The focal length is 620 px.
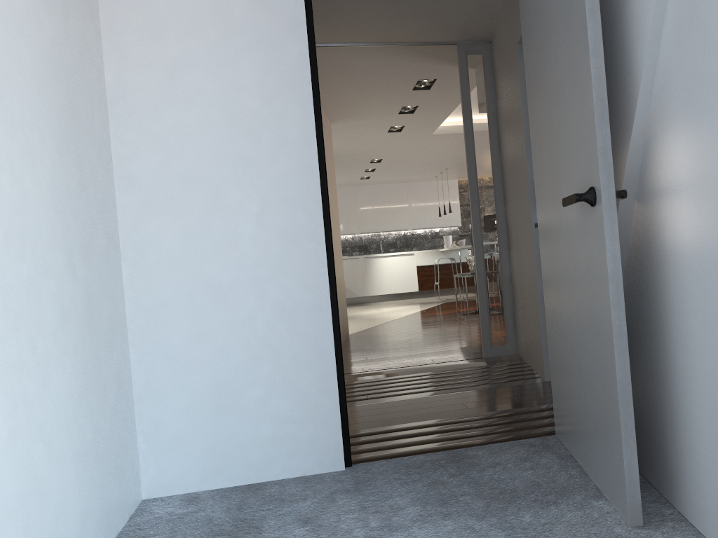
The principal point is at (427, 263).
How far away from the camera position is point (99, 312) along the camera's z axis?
6.69ft

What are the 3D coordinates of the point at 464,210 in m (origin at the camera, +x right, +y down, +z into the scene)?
(0.85, -1.18, 13.93)

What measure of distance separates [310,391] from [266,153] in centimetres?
96

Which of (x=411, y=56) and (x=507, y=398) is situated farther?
(x=411, y=56)

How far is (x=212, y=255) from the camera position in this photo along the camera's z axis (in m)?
2.39

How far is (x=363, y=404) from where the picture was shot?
3.62m

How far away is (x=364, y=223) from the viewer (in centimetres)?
1315

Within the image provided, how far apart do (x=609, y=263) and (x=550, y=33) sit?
0.93 m

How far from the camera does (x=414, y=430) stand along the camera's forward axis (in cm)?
297

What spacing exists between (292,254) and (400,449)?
977mm

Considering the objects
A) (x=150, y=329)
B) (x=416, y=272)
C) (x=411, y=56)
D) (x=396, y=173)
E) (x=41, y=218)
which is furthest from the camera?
(x=416, y=272)

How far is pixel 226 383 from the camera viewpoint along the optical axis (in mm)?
2399

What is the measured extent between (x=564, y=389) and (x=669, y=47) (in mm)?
1352

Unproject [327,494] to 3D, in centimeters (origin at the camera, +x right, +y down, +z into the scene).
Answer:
(-36, 84, 223)

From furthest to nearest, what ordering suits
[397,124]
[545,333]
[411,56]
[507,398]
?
[397,124] > [411,56] > [545,333] > [507,398]

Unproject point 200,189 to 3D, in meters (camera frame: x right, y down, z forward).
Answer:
(-0.88, -0.28, 2.39)

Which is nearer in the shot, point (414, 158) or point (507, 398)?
point (507, 398)

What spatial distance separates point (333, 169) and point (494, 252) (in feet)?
9.53

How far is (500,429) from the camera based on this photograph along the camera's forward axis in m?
2.86

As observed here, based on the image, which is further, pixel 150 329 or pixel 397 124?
pixel 397 124

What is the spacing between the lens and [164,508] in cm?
222

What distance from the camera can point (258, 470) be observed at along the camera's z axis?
95.2 inches

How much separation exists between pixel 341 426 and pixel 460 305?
790cm
